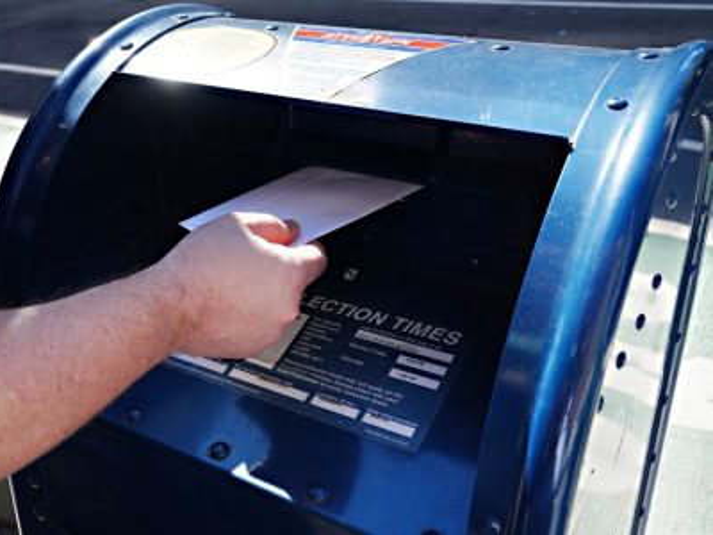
What distance separates the white envelope at column 314, row 200 from the camera? -> Approximately 105.2cm
